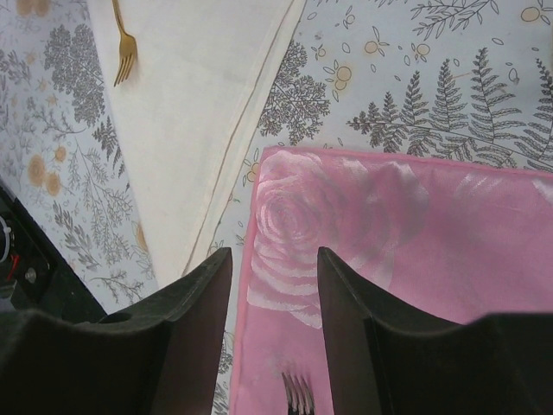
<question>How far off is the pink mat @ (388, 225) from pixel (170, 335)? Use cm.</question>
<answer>Roughly 17.7 cm.</answer>
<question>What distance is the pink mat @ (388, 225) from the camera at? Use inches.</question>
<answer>Approximately 8.5 in.</answer>
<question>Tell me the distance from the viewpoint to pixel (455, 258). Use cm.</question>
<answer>About 20.0 cm.</answer>
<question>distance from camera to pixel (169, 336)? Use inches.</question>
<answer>2.6 in from the camera.</answer>
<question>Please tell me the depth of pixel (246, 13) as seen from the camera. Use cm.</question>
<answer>27.4 cm or so.</answer>
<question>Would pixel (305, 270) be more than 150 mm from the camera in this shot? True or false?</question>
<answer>True</answer>
